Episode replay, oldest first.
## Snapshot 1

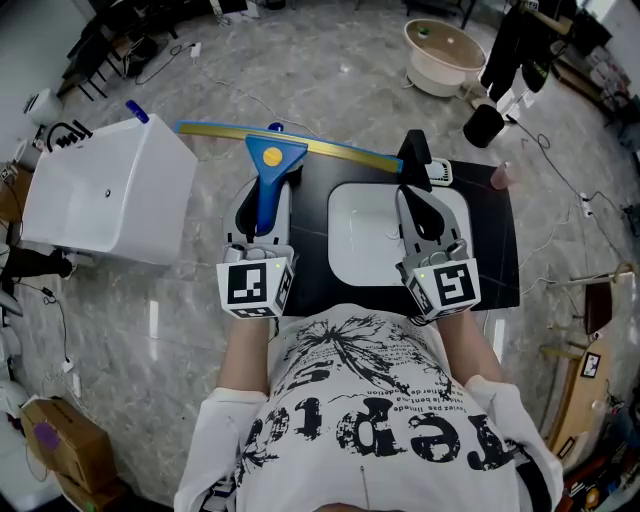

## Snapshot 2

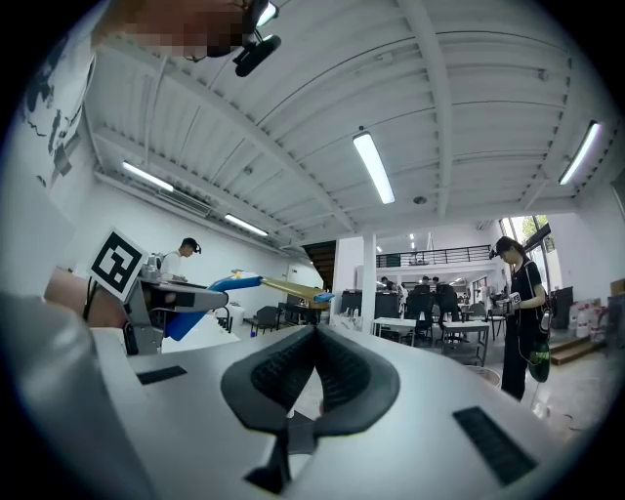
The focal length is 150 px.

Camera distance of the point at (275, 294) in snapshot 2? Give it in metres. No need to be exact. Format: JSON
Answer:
{"value_m": 6.0}
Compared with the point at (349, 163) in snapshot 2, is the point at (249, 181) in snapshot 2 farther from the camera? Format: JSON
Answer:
{"value": true}
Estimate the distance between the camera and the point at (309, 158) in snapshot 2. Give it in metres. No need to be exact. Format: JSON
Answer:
{"value_m": 2.0}
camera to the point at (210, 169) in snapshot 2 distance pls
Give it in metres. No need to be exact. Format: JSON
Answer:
{"value_m": 2.3}
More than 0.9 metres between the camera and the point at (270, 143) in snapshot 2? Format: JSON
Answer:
{"value": true}
